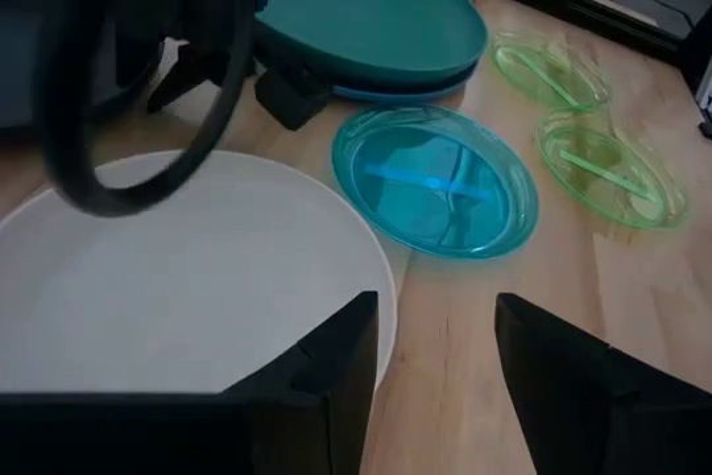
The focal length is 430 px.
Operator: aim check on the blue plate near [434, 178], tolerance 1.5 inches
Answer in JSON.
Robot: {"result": true}
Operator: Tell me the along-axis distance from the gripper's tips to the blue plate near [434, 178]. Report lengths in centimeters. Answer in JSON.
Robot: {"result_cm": 22.4}
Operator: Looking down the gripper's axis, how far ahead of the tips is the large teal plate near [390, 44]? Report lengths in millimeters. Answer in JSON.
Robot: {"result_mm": 363}
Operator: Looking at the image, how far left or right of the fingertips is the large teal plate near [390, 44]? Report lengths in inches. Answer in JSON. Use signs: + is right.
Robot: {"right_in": -0.9}
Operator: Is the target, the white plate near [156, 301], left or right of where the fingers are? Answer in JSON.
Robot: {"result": "left"}
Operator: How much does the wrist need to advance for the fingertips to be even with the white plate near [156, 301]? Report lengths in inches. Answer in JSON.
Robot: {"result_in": 3.3}
